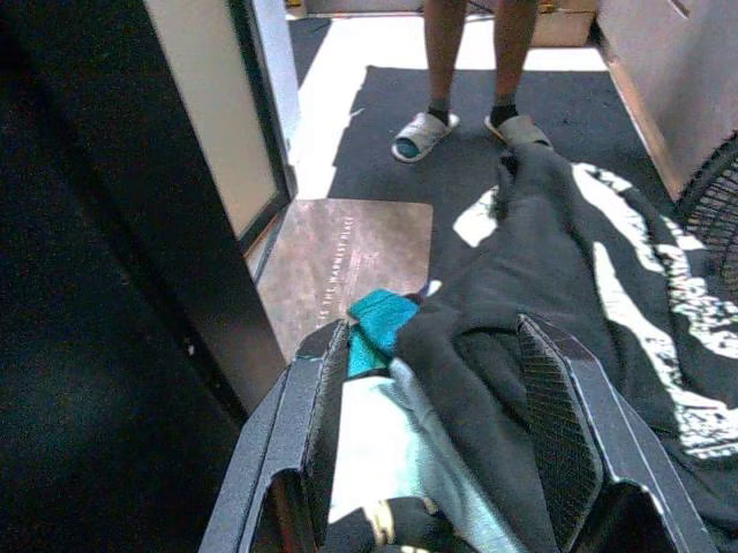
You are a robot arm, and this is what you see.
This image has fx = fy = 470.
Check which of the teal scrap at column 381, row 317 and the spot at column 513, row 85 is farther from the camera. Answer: The spot at column 513, row 85
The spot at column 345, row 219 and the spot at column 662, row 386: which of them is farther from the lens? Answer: The spot at column 345, row 219
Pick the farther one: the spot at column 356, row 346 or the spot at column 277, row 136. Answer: The spot at column 277, row 136
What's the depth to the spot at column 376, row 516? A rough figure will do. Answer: Roughly 210 mm
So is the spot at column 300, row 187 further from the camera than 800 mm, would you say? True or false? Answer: True
